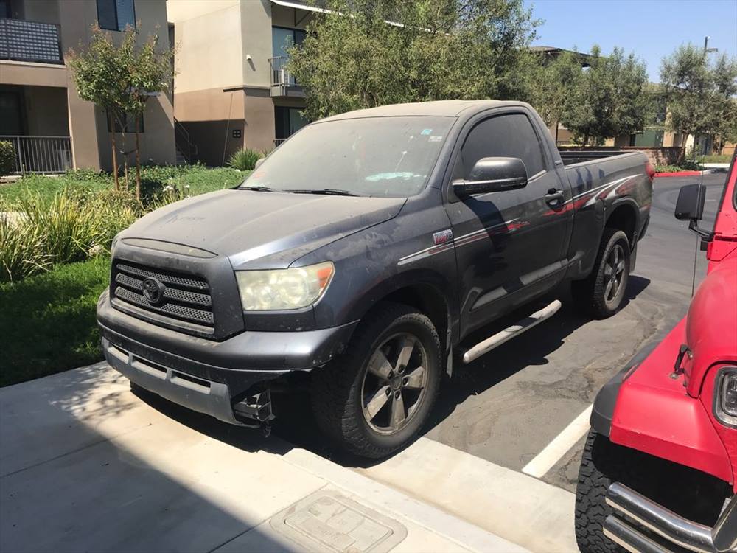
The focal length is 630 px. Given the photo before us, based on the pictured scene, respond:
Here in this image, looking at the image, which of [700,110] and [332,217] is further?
[700,110]

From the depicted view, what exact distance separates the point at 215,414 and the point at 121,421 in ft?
3.87

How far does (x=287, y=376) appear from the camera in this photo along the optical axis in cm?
336

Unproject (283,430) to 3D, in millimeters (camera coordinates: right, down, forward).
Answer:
(-570, 1029, 4238)

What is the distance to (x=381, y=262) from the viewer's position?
3.50 meters

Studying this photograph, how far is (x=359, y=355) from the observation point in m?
3.40

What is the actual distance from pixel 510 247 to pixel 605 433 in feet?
7.27

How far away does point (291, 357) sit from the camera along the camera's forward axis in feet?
10.3

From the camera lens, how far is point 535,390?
486 centimetres

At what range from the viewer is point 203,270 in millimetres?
3307

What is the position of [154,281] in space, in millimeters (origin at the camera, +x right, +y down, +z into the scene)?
(-1215, 27, 3594)

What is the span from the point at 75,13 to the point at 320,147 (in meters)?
17.3

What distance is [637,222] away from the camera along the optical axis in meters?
6.53

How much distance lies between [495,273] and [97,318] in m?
2.66

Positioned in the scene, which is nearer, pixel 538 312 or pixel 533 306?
pixel 538 312

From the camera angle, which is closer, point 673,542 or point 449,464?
point 673,542

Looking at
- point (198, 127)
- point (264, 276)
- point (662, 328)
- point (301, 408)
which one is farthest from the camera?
point (198, 127)

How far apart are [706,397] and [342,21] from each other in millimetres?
12166

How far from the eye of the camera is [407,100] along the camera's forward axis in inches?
478

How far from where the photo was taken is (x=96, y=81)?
1154 cm

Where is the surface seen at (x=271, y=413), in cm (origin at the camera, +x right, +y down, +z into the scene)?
(-52, 73, 337)

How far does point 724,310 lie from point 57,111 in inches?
874

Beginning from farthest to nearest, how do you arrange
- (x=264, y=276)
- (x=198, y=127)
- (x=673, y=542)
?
(x=198, y=127) → (x=264, y=276) → (x=673, y=542)
